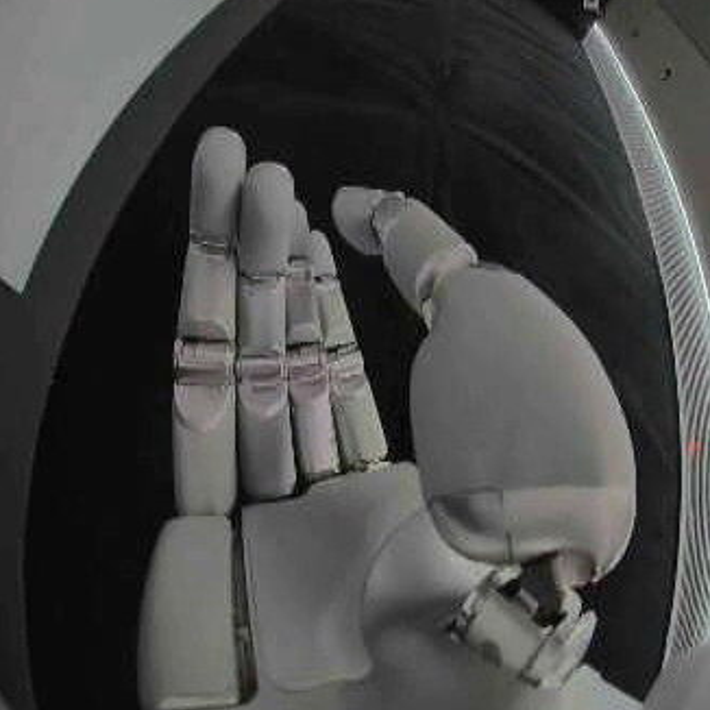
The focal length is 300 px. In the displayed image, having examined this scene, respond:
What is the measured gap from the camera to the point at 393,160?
2.491 feet

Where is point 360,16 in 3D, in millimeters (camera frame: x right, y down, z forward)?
(-12, -1100, 861)

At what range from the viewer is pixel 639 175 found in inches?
46.39

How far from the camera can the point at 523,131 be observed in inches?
36.87

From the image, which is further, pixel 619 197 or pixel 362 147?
pixel 619 197

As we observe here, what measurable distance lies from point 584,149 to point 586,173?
0.185 m

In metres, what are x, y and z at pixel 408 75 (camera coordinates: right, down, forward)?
(0.179, -0.814, 0.847)

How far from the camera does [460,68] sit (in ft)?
3.051

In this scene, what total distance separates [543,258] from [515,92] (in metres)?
0.756

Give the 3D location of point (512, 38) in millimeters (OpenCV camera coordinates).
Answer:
(934, -1521, 1149)

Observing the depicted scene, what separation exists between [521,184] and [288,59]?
900mm

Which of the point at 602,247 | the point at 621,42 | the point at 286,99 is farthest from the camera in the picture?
the point at 621,42

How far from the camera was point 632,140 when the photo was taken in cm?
121.3

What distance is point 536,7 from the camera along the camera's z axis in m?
1.486

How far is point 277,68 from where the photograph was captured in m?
0.734

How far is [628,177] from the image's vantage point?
1171 mm

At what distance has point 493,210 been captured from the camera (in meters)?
0.807

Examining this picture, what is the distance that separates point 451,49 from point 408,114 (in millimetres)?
540

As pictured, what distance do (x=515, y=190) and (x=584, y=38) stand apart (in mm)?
2809

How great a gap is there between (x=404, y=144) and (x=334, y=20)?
0.581 m

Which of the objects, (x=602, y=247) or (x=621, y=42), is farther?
(x=621, y=42)

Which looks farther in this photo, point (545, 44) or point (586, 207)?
point (545, 44)

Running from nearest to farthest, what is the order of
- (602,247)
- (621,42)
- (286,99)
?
(286,99) < (602,247) < (621,42)
